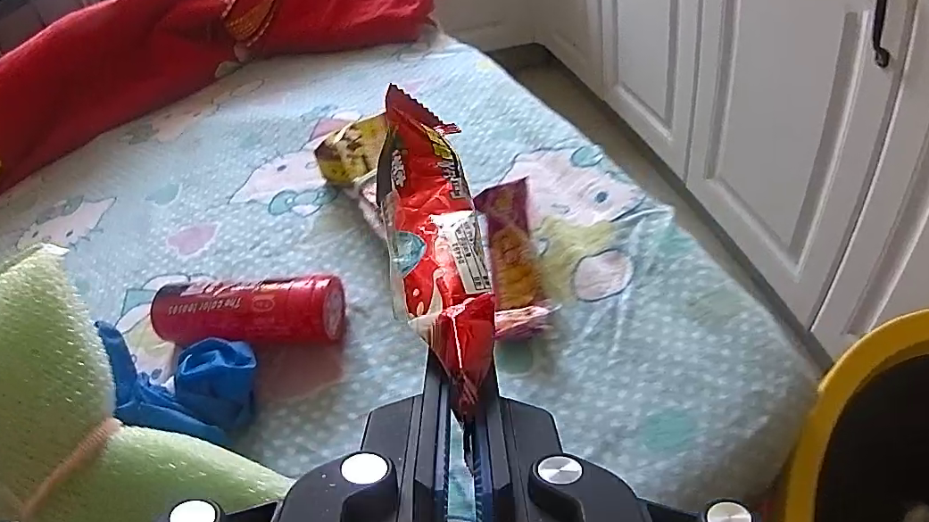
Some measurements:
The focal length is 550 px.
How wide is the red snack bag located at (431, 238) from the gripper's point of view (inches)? 1.0
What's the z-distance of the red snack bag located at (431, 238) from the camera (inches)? 5.3
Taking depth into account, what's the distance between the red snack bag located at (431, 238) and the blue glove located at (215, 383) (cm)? 12.0
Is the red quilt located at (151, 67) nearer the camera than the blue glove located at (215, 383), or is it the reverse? blue glove
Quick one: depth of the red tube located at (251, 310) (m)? 0.219
